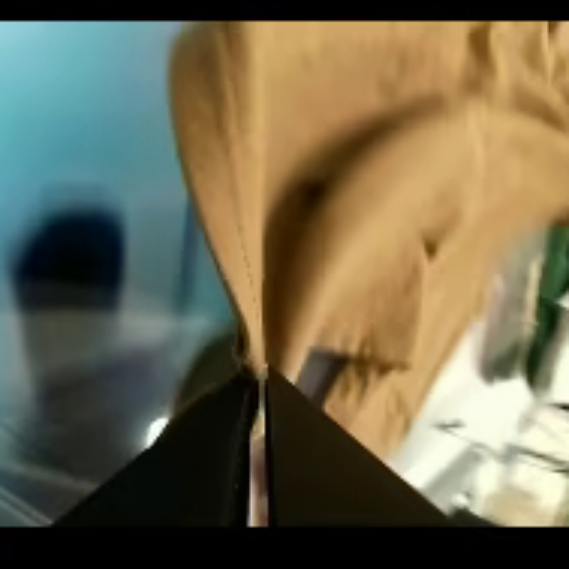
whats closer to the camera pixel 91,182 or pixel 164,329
Pixel 91,182
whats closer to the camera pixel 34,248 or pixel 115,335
Pixel 34,248
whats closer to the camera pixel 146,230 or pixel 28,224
Pixel 28,224
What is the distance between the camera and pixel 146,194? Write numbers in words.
Twenty-eight centimetres
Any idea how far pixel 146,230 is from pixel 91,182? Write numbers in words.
Four centimetres
